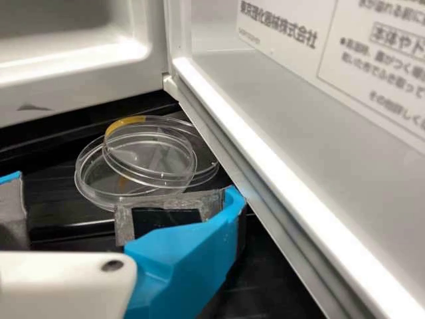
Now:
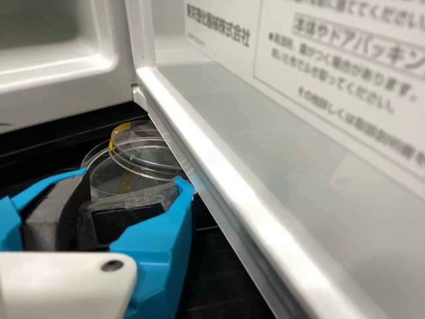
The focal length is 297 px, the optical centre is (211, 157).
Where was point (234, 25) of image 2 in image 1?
[298, 26]
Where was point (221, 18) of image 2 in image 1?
[283, 19]
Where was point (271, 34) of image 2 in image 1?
[343, 39]
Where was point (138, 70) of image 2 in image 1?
[174, 60]
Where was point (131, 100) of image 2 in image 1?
[161, 88]
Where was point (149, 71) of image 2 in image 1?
[187, 62]
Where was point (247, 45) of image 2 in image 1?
[312, 47]
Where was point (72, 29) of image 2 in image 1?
[103, 15]
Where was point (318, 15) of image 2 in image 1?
[401, 27]
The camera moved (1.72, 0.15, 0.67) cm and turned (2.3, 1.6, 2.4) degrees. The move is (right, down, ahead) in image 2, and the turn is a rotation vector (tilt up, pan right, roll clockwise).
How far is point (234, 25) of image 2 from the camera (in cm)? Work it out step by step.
In image 1: (298, 26)
Lens distortion: small
Corrected for the turn = (298, 26) rotated by (-2.3, -1.6, -2.4) degrees = (283, 38)
Parallax in x = 283 − 234 = 49 px
Pixels from centre = 283 − 211 = 72 px
Depth = (focal length × move right − pixels from centre × move ahead) / parallax = (297 × 1.72 − 72 × 0.67) / 49 = (510.84 − 48.24) / 49 = 462.6 / 49 = 9.4 cm
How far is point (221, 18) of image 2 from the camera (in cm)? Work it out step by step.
In image 1: (283, 19)
Lens distortion: small
Corrected for the turn = (283, 19) rotated by (-2.3, -1.6, -2.4) degrees = (268, 31)
Parallax in x = 268 − 221 = 47 px
Pixels from centre = 268 − 211 = 57 px
Depth = (focal length × move right − pixels from centre × move ahead) / parallax = (297 × 1.72 − 57 × 0.67) / 47 = (510.84 − 38.19) / 47 = 472.65 / 47 = 10.1 cm
